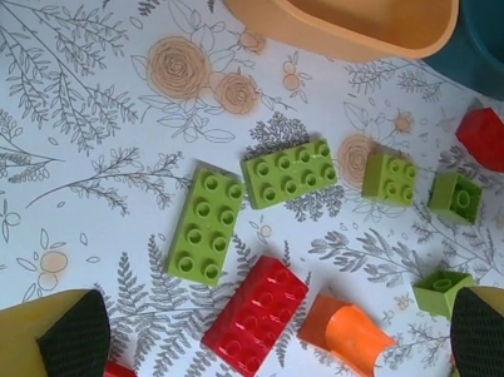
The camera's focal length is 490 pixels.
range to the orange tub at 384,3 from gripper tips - 0.326 m
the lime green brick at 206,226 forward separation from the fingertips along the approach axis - 0.163 m
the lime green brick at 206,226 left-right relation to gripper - Left
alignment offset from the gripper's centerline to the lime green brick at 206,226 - Left by 0.040 m, down by 0.102 m
